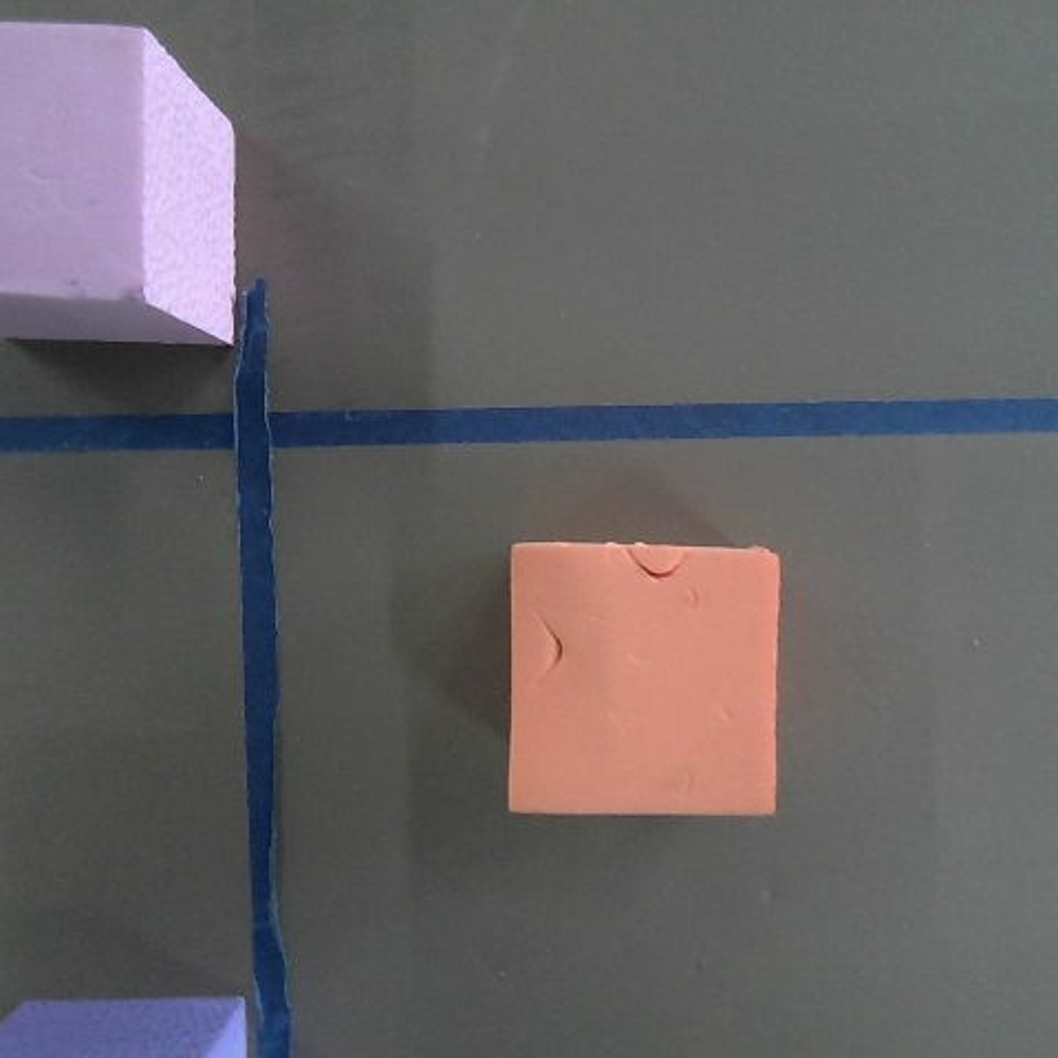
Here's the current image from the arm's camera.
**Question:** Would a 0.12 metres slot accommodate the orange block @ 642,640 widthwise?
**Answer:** yes

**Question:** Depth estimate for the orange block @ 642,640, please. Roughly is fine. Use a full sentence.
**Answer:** The camera is separated from the orange block @ 642,640 by 23 centimetres.

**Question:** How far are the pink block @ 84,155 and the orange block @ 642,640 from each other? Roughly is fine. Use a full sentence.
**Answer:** In the real scene, the pink block @ 84,155 and the orange block @ 642,640 are separated by 16 centimetres, point to point.

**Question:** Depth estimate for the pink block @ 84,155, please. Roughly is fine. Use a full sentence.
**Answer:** In camera coordinates, the pink block @ 84,155 has a depth of 22 centimetres.

